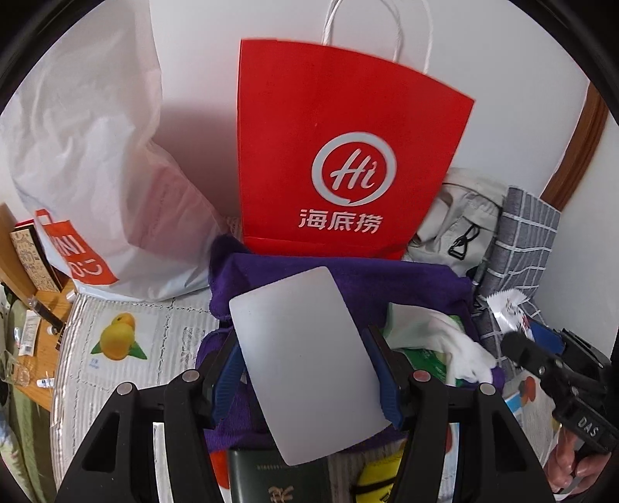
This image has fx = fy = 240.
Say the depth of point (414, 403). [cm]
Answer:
Its depth is about 6.6 cm.
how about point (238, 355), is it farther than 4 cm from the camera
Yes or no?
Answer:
yes
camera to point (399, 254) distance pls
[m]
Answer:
0.323 m from the camera.
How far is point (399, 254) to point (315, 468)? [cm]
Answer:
That's roughly 28.5 cm.
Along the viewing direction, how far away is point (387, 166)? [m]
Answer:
About 0.213 m from the camera.
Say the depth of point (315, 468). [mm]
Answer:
I'd say 135 mm.
